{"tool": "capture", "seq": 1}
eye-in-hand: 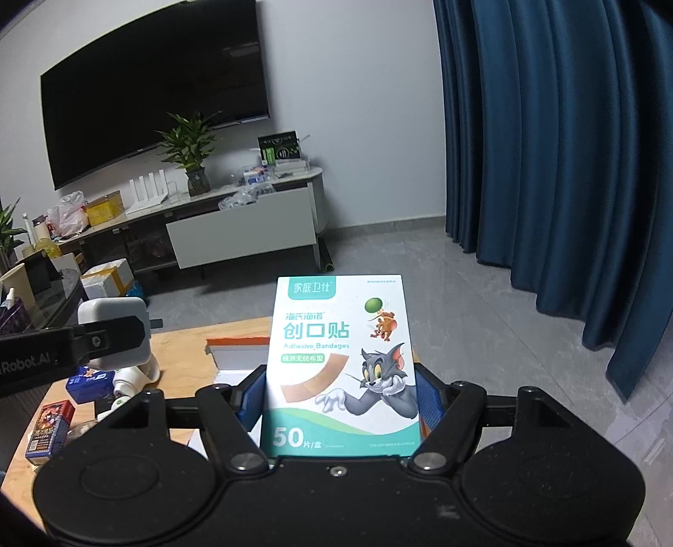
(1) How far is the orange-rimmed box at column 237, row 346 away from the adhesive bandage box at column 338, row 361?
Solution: 9.9 inches
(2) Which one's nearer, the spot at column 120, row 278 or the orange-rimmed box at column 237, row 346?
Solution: The orange-rimmed box at column 237, row 346
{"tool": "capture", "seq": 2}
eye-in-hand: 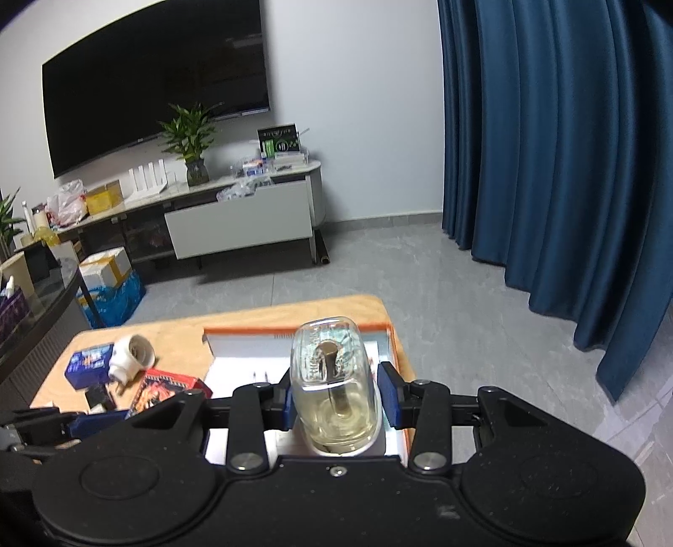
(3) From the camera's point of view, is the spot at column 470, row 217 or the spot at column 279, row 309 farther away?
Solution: The spot at column 470, row 217
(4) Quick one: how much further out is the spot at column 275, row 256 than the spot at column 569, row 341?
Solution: 28.3 inches
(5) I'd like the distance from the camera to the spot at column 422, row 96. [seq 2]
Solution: 53.2 inches
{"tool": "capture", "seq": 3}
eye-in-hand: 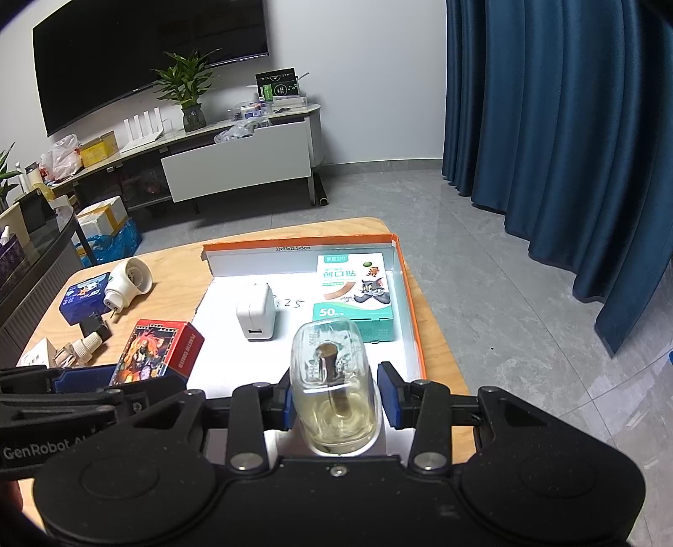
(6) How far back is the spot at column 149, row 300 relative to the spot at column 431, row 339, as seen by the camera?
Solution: 3.7 inches
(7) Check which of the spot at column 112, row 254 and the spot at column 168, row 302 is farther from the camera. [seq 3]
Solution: The spot at column 112, row 254
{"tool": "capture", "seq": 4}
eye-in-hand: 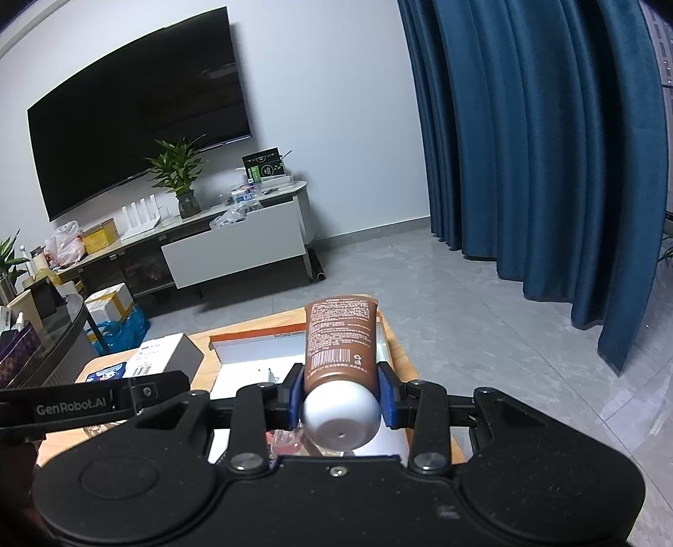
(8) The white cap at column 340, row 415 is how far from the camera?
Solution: 4.1 inches
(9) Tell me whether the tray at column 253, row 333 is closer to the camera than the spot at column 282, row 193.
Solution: Yep
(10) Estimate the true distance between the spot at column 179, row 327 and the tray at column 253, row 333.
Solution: 44.8 inches
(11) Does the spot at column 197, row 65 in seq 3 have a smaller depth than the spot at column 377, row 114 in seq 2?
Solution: Yep
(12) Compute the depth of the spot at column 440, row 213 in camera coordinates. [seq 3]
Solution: 51.0 inches
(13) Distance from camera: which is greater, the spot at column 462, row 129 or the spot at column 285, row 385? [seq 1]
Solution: The spot at column 462, row 129
